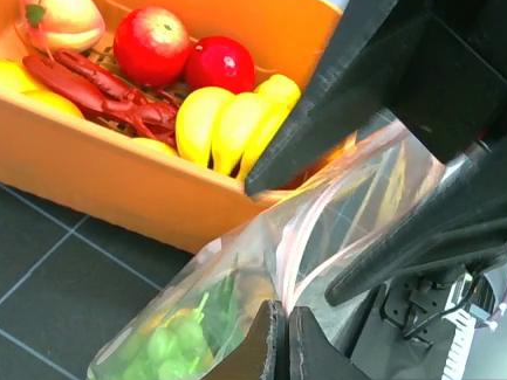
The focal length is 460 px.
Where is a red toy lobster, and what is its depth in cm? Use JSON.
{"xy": [97, 91], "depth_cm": 43.4}
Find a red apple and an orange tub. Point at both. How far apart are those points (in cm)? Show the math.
Red apple: at (151, 39), depth ≈ 46.8 cm
Orange tub: at (0, 135), depth ≈ 34.3 cm
Difference in the image plane ≈ 15.1 cm
Depth difference = 46.8 - 34.3 = 12.5 cm
Total distance = √(difference in the image plane² + depth difference²) = √(15.1² + 12.5²) = 19.6 cm
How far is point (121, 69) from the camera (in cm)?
49.3
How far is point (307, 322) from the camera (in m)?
0.124
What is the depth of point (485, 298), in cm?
58.3
